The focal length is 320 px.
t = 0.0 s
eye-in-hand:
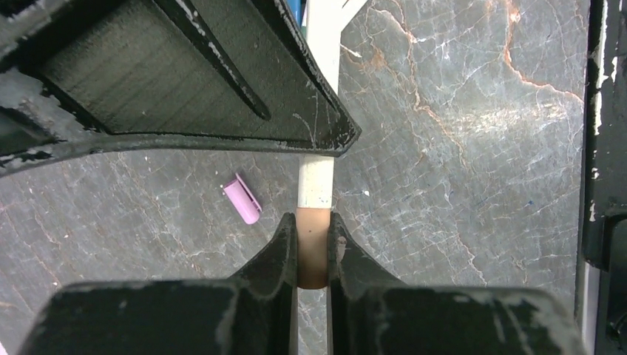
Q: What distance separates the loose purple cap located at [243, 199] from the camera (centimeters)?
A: 27.3 centimeters
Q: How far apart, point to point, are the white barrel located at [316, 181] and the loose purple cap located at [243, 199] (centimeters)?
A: 16.9 centimeters
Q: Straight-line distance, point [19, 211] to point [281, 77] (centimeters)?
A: 41.4 centimeters
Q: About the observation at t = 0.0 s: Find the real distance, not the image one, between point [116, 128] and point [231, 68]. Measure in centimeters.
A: 3.3 centimeters
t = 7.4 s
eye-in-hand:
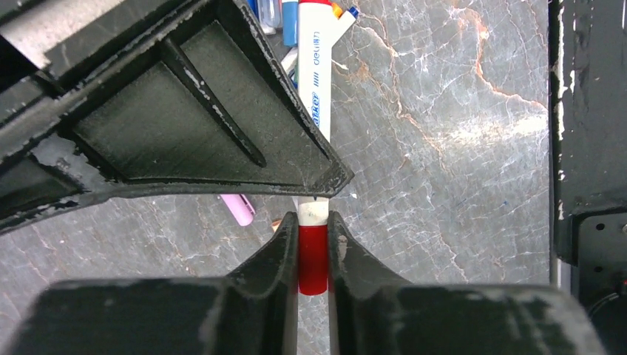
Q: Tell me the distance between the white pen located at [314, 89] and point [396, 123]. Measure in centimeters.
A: 16.3 centimeters
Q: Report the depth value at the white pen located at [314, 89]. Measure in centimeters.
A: 11.6 centimeters
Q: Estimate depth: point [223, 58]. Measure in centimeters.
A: 10.0 centimeters
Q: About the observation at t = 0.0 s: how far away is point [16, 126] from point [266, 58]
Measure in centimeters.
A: 6.0 centimeters
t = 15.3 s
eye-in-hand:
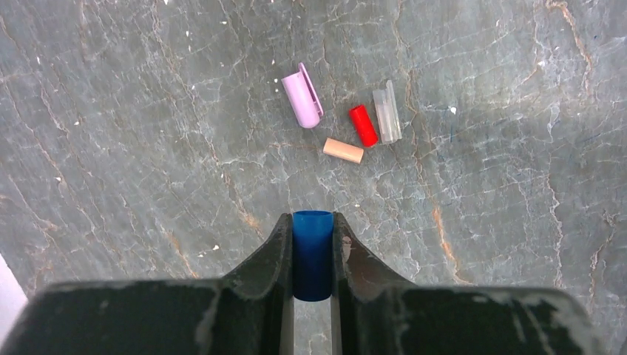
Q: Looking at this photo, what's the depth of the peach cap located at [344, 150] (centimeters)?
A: 24.8 centimeters
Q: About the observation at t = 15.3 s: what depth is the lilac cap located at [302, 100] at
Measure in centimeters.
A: 22.5 centimeters
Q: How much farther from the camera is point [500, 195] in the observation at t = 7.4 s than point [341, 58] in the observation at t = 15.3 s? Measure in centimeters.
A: 4.1 centimeters
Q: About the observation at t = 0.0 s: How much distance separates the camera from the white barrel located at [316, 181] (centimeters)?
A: 11.7 centimeters
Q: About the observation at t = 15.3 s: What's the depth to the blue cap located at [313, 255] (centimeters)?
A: 11.6 centimeters
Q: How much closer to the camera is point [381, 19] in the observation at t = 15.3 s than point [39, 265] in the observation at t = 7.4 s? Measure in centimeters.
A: 16.4 centimeters
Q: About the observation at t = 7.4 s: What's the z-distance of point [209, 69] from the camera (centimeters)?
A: 9.8 centimeters
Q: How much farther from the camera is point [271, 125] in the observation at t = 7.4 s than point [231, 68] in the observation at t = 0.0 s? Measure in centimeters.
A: 2.3 centimeters
